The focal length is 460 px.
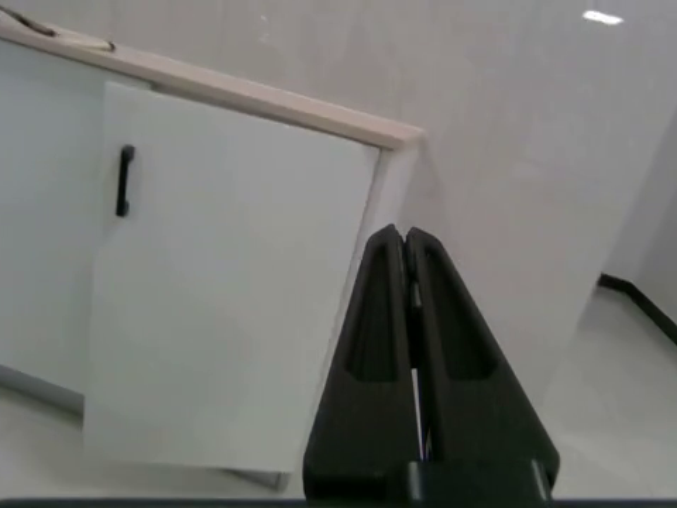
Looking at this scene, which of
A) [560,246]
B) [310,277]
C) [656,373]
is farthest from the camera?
[656,373]

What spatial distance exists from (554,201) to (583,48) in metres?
0.363

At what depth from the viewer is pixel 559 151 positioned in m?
1.117

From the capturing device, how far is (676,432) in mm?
1395

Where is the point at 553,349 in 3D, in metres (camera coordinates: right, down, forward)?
(0.606, 0.269, 1.259)

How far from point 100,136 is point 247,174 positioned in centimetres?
28.3

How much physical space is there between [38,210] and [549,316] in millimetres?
1216

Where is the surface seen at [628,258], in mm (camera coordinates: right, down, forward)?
(1572, 28, 2392)

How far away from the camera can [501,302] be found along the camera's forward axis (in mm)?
1274

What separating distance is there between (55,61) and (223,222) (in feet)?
1.289

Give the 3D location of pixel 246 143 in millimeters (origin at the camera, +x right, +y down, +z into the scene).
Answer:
(-141, -170, 727)

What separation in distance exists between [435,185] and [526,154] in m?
0.247

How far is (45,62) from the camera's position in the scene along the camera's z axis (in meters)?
0.813

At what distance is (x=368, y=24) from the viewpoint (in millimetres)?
1197

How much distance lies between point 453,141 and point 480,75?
6.83 inches

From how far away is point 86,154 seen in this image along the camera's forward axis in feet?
2.732

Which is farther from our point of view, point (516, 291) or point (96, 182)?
point (516, 291)

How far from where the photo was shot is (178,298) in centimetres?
84.2

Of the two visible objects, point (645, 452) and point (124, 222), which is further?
point (645, 452)

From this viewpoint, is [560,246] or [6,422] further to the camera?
[560,246]

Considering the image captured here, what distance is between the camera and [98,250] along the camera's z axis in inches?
34.59

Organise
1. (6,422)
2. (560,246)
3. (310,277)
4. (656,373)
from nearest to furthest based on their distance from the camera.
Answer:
1. (310,277)
2. (6,422)
3. (560,246)
4. (656,373)

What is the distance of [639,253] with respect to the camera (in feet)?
7.743
